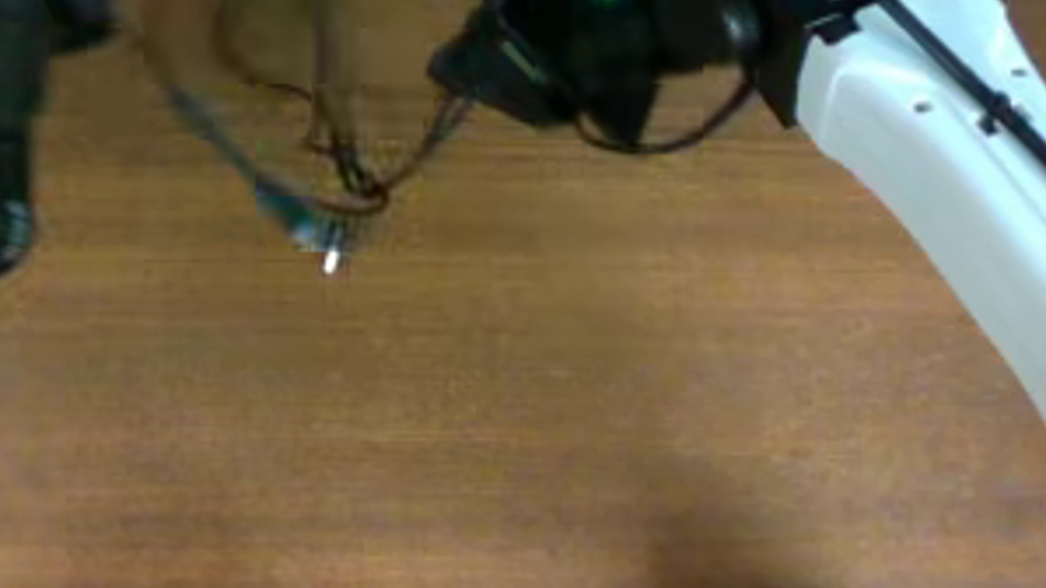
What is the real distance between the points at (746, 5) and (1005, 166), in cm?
10.6
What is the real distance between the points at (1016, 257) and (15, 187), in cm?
29.6
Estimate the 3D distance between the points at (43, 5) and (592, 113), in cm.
34.5
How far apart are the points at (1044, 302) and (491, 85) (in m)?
0.30
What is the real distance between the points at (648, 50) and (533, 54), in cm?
5.1
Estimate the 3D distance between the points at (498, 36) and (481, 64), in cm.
3.8
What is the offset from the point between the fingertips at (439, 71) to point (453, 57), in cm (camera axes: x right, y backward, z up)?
0.6, 1.2, 0.7
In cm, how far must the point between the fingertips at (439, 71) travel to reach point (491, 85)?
6.6
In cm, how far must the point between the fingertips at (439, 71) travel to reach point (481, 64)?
6.8
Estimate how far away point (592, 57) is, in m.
0.68
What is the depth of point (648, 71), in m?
0.67
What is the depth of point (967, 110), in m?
0.50
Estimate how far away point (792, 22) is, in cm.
54.4
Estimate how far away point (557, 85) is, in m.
0.70
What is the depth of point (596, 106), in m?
0.71
